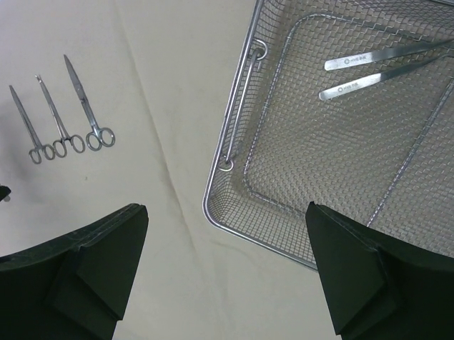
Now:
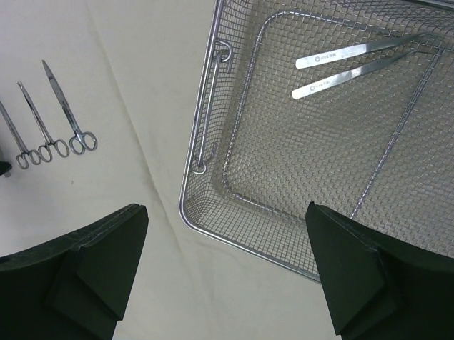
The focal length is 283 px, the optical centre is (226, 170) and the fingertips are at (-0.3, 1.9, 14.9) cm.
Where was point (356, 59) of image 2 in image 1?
[385, 62]
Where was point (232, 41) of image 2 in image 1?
[265, 40]
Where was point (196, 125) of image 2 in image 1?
[227, 121]
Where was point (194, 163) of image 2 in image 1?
[221, 159]
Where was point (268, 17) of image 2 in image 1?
[299, 19]
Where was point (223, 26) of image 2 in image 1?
[259, 25]
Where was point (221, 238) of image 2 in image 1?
[243, 235]
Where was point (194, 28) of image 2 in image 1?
[222, 27]
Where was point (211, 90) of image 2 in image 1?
[244, 88]
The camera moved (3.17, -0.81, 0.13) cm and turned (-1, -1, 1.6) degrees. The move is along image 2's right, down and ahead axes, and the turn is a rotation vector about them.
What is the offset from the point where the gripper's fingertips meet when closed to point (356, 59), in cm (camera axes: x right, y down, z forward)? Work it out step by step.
Match in image 1: (385, 62)
Lens distortion: small
With the camera's turn undone = (385, 62) rotated by (1, 1, -1.6) degrees = (389, 51)
Disparity in x = 389 - 356 = 33 px
Pixels from centre = 389 - 226 = 163 px
Depth = (focal length × move right - pixels from centre × move ahead) / disparity = (283 × 3.17 - 163 × 0.13) / 33 = (897.11 - 21.19) / 33 = 875.92 / 33 = 26.5 cm
Right of the camera ≈ 12.3 cm
Down from the camera ≈ -10.6 cm
Offset = (right, down, depth) - fingertips = (12.3, -10.6, 26.5) - (-0.3, 1.9, 14.9) = (12.6, -12.5, 11.6) cm
Between the fingers? no
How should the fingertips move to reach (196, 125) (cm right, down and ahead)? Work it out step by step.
Match in image 1: (227, 121)
Lens distortion: small
With the camera's turn undone = (227, 121) rotated by (1, 1, -1.6) degrees = (231, 116)
Disparity in x = 231 - 196 = 35 px
Pixels from centre = 231 - 226 = 5 px
Depth = (focal length × move right - pixels from centre × move ahead) / disparity = (283 × 3.17 - 5 × 0.13) / 35 = (897.11 - 0.65) / 35 = 896.46 / 35 = 25.6 cm
Right of the camera = (x - centre x) × depth / focal length = (196 - 226) × 25.6 / 283 = -2.7 cm
Down from the camera = (y - centre y) × depth / focal length = (125 - 170) × 25.6 / 283 = -4.1 cm
Offset = (right, down, depth) - fingertips = (-2.7, -4.1, 25.6) - (-0.3, 1.9, 14.9) = (-2.4, -6.0, 10.7) cm
Between the fingers? no
